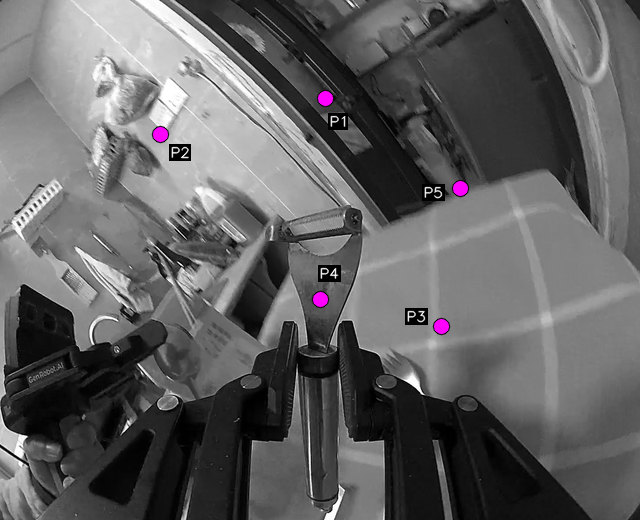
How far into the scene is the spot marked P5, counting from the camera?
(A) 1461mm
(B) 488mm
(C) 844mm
A
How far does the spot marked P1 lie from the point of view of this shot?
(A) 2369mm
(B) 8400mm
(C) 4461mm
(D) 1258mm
D
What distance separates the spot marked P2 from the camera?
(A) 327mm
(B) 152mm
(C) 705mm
C
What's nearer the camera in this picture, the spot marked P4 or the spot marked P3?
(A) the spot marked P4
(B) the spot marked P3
A
